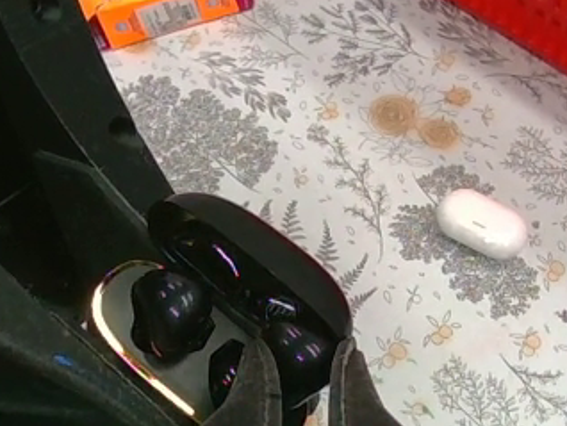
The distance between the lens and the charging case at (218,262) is 154 mm.
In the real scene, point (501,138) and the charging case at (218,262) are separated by 446 mm, point to point.
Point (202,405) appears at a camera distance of 147 mm.
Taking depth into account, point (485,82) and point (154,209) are 473 mm apart.
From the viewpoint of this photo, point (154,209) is 161 mm away.
